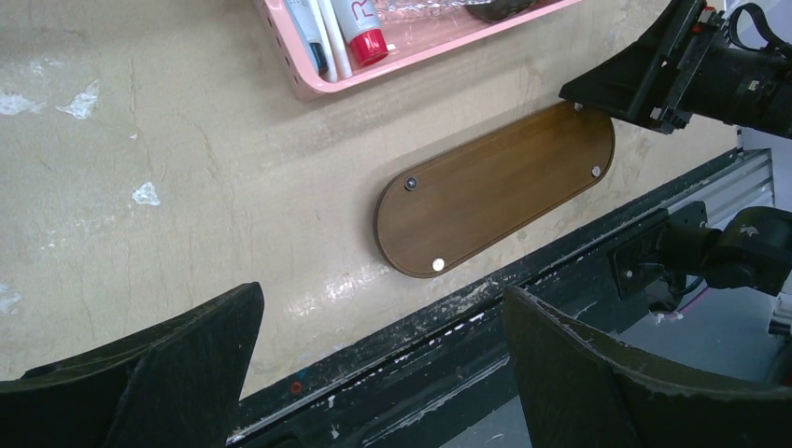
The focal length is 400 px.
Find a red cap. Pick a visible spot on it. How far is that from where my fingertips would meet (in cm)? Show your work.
Where the fingertips would meet: at (381, 292), depth: about 14.8 cm
Red cap: at (370, 47), depth: about 31.8 cm
Forward = object depth - fingertip depth = 31.8 - 14.8 = 17.0 cm
Right of the fingertips: about -1.7 cm
Down from the fingertips: about -16.6 cm
Straight-line distance = sqrt(forward^2 + right^2 + down^2) = sqrt(17.0^2 + (-1.7)^2 + (-16.6)^2) = 23.8 cm
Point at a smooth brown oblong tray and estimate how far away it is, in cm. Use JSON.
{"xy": [504, 177], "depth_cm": 40.5}
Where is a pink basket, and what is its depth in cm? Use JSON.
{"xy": [421, 39], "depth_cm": 37.4}
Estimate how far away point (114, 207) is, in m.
0.283
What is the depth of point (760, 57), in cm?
31.6
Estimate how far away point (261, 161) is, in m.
0.323
